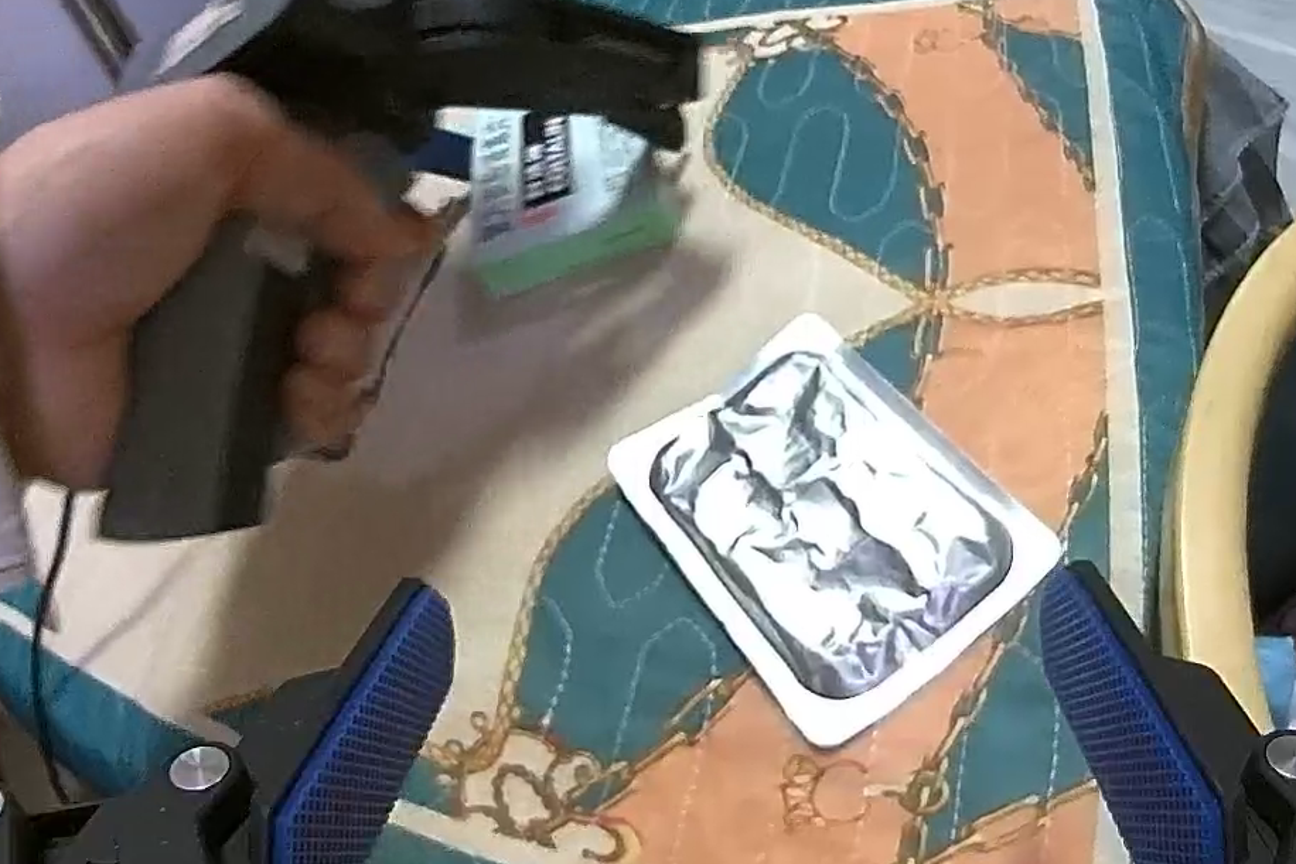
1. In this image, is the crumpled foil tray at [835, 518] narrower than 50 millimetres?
No.
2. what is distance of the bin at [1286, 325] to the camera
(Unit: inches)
6.8 inches.
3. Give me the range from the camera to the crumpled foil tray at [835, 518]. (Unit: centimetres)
19.3 centimetres.
